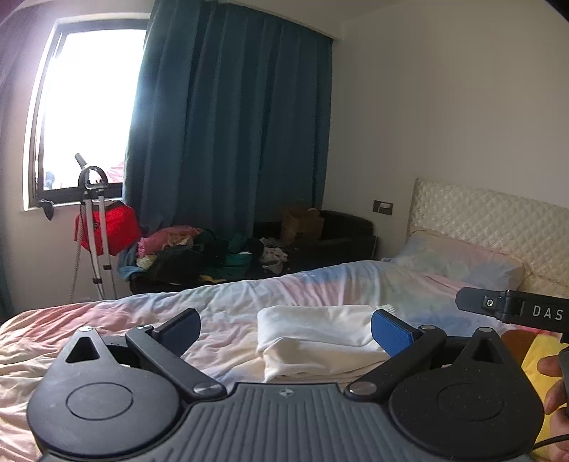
Please estimate how far the surface at [420, 242] lies from the pastel bed sheet at [113, 320]. (in m) Number only. Not visible? Then just say 'can't see it'. Answer: 1.39
Find the steamer stand. Give the pixel, then the depth in m. Not visible? Then just say 'can't see it'. Answer: [90, 221], 1.02 m
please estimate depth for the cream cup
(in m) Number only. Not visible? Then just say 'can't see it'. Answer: can't see it
Could you estimate how far the surface at [105, 85] is from the camera in m? Number only. Answer: 1.31
depth of the surface at [436, 238]
(in m) Number only. Answer: 1.26
Check whether the camera can see a pillow. Return a boolean. Answer: True
